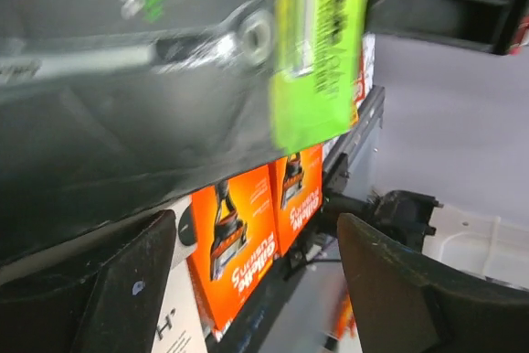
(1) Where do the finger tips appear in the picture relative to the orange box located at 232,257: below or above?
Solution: Above
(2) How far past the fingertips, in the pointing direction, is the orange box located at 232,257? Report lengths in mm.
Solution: 49 mm
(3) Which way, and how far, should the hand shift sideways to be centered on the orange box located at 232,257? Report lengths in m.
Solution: Left by 0.019 m
